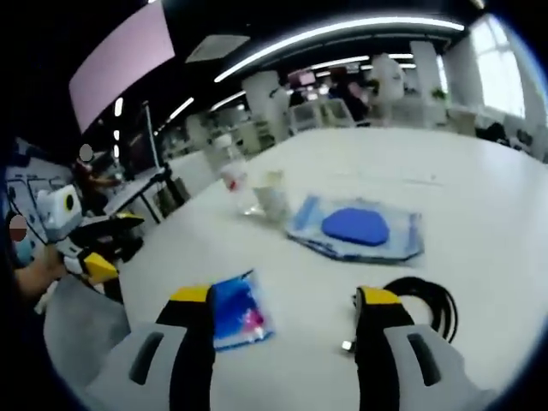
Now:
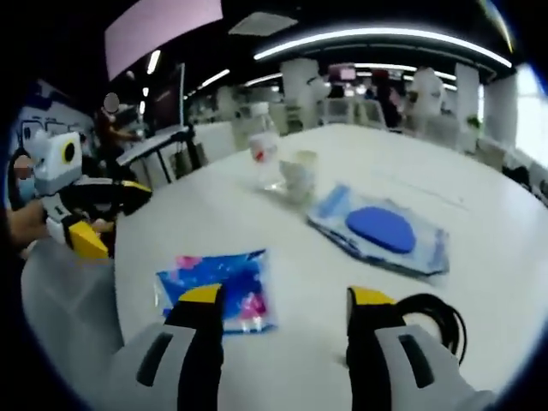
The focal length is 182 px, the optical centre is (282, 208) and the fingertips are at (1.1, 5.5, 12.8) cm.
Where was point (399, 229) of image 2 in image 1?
[372, 224]
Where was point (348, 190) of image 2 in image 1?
[318, 199]
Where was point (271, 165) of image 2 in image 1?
[245, 191]
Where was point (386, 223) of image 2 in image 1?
[359, 220]
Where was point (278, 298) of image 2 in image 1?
[272, 309]
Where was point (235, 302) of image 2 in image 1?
[236, 318]
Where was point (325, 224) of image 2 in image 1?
[303, 235]
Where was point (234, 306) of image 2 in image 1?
[236, 321]
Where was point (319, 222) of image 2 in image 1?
[297, 234]
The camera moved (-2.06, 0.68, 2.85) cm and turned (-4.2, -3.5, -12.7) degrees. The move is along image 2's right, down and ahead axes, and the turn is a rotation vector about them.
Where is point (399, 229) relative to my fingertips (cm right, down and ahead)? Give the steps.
In image 1: (372, 224)
Lens distortion: too large to triangulate
Depth by eye ≈ 21.8 cm
Right of the camera ≈ 16.6 cm
Down from the camera ≈ 3.0 cm
From the fingertips = (right, down, depth) - fingertips = (16.6, 3.0, 21.8) - (1.1, 5.5, 12.8) = (15.5, -2.5, 9.0) cm
Is that point where the fingertips would close? no
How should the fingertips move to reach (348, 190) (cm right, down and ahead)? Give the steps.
In image 1: (318, 199)
Lens distortion: too large to triangulate
Depth by eye ≈ 30.1 cm
Right of the camera ≈ 11.6 cm
Down from the camera ≈ -3.1 cm
From the fingertips = (right, down, depth) - fingertips = (11.6, -3.1, 30.1) - (1.1, 5.5, 12.8) = (10.5, -8.6, 17.3) cm
Is that point where the fingertips would close? no
